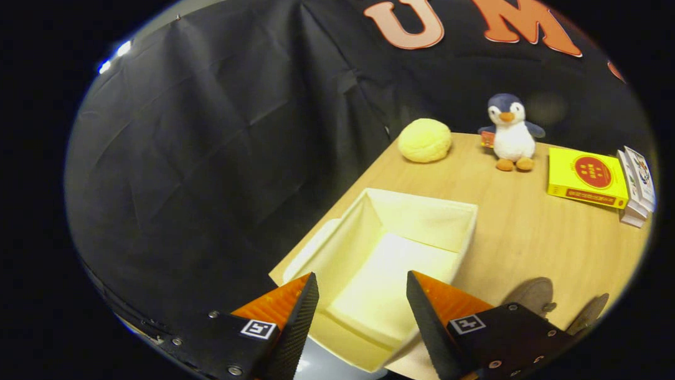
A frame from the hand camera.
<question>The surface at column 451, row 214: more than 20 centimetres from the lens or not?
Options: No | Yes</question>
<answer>Yes</answer>
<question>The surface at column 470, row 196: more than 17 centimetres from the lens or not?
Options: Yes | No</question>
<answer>Yes</answer>
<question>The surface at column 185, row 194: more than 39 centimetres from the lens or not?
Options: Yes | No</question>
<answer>Yes</answer>
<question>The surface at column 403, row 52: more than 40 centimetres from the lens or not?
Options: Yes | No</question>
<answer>Yes</answer>
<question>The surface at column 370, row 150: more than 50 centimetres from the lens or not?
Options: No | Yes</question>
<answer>Yes</answer>
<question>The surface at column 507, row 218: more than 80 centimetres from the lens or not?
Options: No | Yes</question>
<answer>No</answer>
